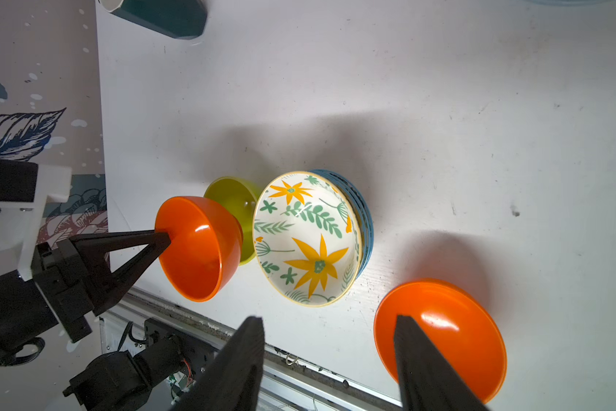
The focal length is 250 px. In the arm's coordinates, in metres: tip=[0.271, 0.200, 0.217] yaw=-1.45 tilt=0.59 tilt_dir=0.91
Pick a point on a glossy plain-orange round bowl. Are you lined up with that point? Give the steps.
Glossy plain-orange round bowl: pixel (457, 324)
Going straight down, the gripper lands at: (407, 228)
Gap right in the image ≈ 0.052 m
Gap up in the image ≈ -0.085 m
Image right, in the arm's axes = (cos(yaw), sin(yaw)) = (cos(-1.45), sin(-1.45)) = (0.121, -0.993)
Image up, in the arm's axes = (-sin(yaw), cos(yaw)) = (0.993, 0.121)
Move = gap right × image right + gap up × image up = 0.052 × (0.121, -0.993) + (-0.085) × (0.993, 0.121) = (-0.078, -0.062) m
New position = tip + move = (0.271, 0.200) + (-0.078, -0.062) = (0.193, 0.138) m
Length of the move = √((-0.078)² + (-0.062)²) = 0.100 m
Lined up (within 0.02 m)? 0.100 ≥ 0.02, so no
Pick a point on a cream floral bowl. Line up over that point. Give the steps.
Cream floral bowl: pixel (309, 239)
Going straight down, the gripper lands at: (407, 228)
Gap right in the image ≈ -0.102 m
Gap up in the image ≈ -0.014 m
Image right, in the arm's axes = (cos(yaw), sin(yaw)) = (cos(-1.45), sin(-1.45)) = (0.121, -0.993)
Image up, in the arm's axes = (-sin(yaw), cos(yaw)) = (0.993, 0.121)
Move = gap right × image right + gap up × image up = -0.102 × (0.121, -0.993) + (-0.014) × (0.993, 0.121) = (-0.026, 0.100) m
New position = tip + move = (0.271, 0.200) + (-0.026, 0.100) = (0.245, 0.300) m
Length of the move = √((-0.026)² + 0.100²) = 0.103 m
Lined up before moving (within 0.02 m)? 0.103 ≥ 0.02, so no
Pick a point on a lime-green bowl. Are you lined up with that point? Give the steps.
Lime-green bowl: pixel (233, 192)
Going straight down, the gripper lands at: (407, 228)
Gap right in the image ≈ -0.238 m
Gap up in the image ≈ 0.032 m
Image right, in the arm's axes = (cos(yaw), sin(yaw)) = (cos(-1.45), sin(-1.45)) = (0.121, -0.993)
Image up, in the arm's axes = (-sin(yaw), cos(yaw)) = (0.993, 0.121)
Move = gap right × image right + gap up × image up = -0.238 × (0.121, -0.993) + 0.032 × (0.993, 0.121) = (0.003, 0.240) m
New position = tip + move = (0.271, 0.200) + (0.003, 0.240) = (0.274, 0.440) m
Length of the move = √(0.003² + 0.240²) = 0.240 m
Lined up (within 0.02 m)? 0.240 ≥ 0.02, so no
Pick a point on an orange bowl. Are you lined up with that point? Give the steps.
Orange bowl: pixel (199, 261)
Going straight down, the gripper lands at: (407, 228)
Gap right in the image ≈ -0.228 m
Gap up in the image ≈ -0.041 m
Image right, in the arm's axes = (cos(yaw), sin(yaw)) = (cos(-1.45), sin(-1.45)) = (0.121, -0.993)
Image up, in the arm's axes = (-sin(yaw), cos(yaw)) = (0.993, 0.121)
Move = gap right × image right + gap up × image up = -0.228 × (0.121, -0.993) + (-0.041) × (0.993, 0.121) = (-0.068, 0.221) m
New position = tip + move = (0.271, 0.200) + (-0.068, 0.221) = (0.203, 0.421) m
Length of the move = √((-0.068)² + 0.221²) = 0.231 m
Lined up (within 0.02 m)? 0.231 ≥ 0.02, so no
